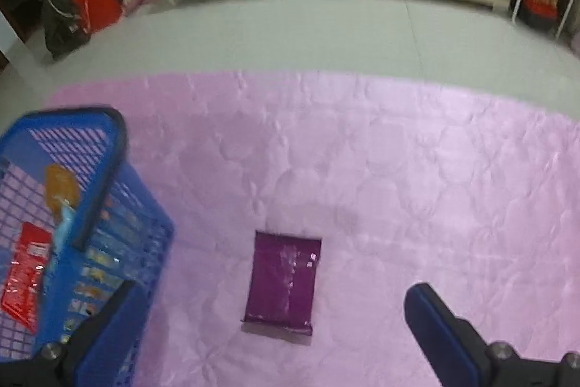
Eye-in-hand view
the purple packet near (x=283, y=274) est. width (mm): 48
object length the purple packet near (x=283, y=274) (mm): 69
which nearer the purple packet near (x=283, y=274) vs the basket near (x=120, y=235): basket
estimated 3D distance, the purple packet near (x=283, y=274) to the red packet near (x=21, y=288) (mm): 232
